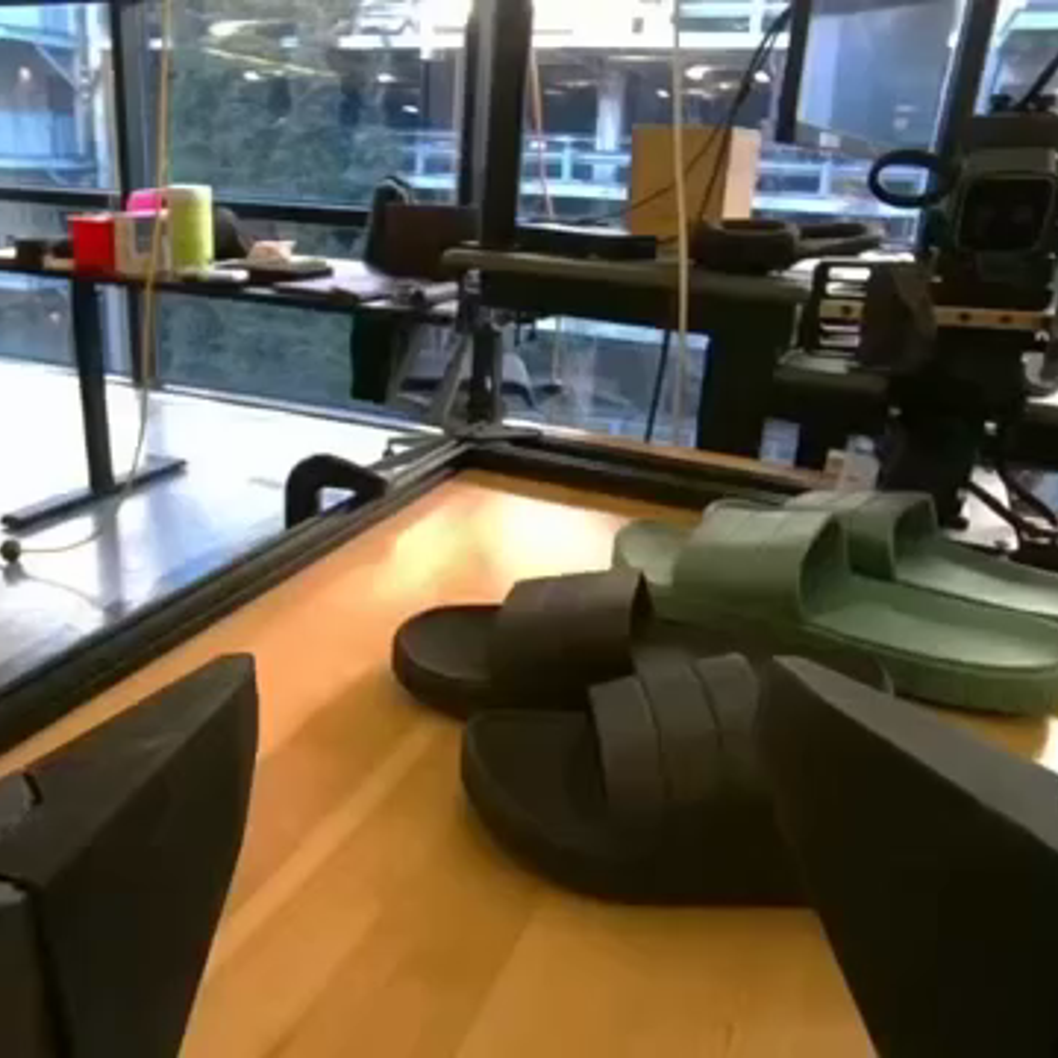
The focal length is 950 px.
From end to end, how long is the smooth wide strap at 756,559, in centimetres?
Roughly 10.3 centimetres.
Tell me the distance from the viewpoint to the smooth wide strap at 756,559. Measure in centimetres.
The smooth wide strap at 756,559 sits about 54.3 centimetres away.
